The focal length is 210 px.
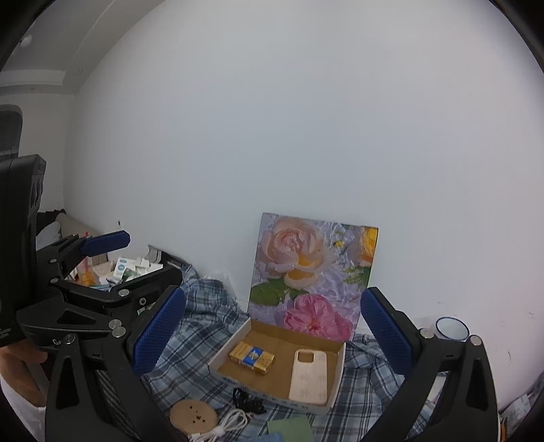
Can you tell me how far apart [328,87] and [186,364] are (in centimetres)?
74.2

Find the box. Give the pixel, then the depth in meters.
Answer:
[340, 367], 0.330 meters

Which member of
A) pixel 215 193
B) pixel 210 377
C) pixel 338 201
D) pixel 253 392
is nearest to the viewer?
pixel 253 392

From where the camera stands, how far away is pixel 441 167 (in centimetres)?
36.1

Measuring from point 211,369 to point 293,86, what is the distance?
688 mm

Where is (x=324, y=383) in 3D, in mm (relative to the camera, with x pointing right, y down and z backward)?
(105, 307, -316)

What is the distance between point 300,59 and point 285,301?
0.67m

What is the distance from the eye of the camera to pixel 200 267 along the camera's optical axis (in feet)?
2.27

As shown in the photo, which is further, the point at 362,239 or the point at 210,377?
the point at 362,239

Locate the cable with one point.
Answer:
(228, 425)

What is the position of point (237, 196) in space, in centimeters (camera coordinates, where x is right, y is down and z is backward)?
(-9.8, -8.9, -59.0)

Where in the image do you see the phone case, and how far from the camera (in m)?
[308, 376], 0.336 m

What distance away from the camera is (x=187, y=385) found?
297mm

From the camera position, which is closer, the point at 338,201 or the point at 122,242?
the point at 122,242

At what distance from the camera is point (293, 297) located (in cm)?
50.2

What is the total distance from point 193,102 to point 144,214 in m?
0.51

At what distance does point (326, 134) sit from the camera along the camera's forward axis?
0.47m

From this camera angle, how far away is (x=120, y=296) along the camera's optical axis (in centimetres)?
9.1

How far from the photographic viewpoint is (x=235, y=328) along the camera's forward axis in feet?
1.54

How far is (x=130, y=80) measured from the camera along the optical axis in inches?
30.55

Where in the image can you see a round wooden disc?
(193, 417)
